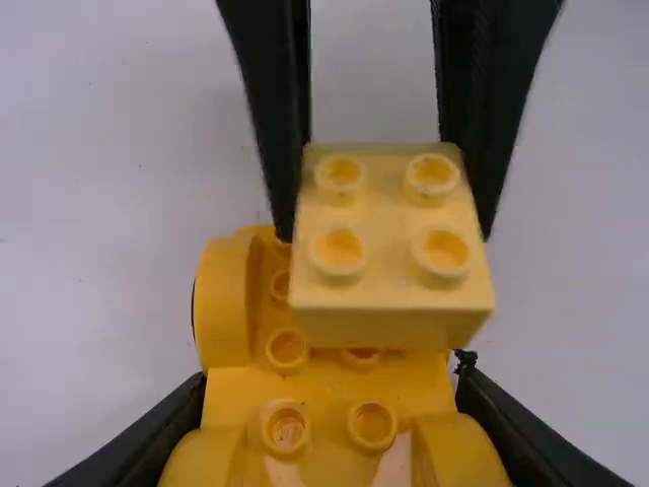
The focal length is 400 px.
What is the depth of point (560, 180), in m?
0.144
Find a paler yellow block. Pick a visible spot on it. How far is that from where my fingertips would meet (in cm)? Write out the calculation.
Where the fingertips would meet: pixel (335, 391), depth ≈ 9.5 cm
Paler yellow block: pixel (390, 271), depth ≈ 6.4 cm
Forward = object depth − fingertip depth = 6.4 − 9.5 = -3.1 cm
Right of the fingertips ≈ 0.9 cm
Down from the fingertips ≈ -3.1 cm
Straight-line distance = √(forward² + right² + down²) = √((-3.1)² + 0.9² + (-3.1)²) = 4.5 cm
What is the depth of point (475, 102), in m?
0.068
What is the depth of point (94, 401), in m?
0.101
